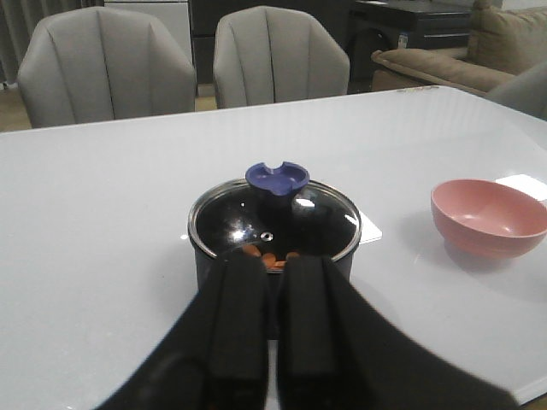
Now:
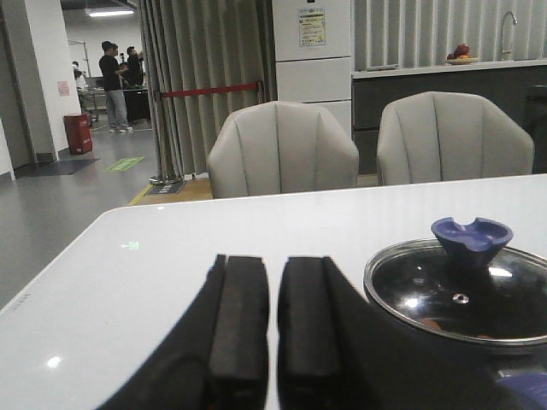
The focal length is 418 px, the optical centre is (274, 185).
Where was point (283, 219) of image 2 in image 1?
[113, 152]
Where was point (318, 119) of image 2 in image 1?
[149, 31]
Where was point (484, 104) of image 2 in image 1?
[310, 22]
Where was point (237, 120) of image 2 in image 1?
[50, 28]
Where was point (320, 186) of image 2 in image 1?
[156, 106]
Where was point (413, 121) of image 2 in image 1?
[247, 37]
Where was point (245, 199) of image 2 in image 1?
[68, 129]
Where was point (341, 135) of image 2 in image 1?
[175, 50]
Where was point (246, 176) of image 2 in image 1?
[70, 95]
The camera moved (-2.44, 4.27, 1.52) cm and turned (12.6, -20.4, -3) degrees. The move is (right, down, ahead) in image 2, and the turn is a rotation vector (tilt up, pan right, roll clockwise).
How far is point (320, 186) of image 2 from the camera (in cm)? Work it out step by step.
Match in image 1: (156, 106)
Lens distortion: small
With the camera's turn undone = (156, 106) rotated by (-12.6, 20.4, 3) degrees = (311, 199)
Parallax in y = 199 - 186 = 13 px
Pixels from centre = 199 - 185 = 14 px
Depth = (focal length * move down - pixels from centre * move ahead) / parallax = (418 * 4.27 - 14 * 1.52) / 13 = (1784.86 - 21.28) / 13 = 1763.58 / 13 = 135.7 cm
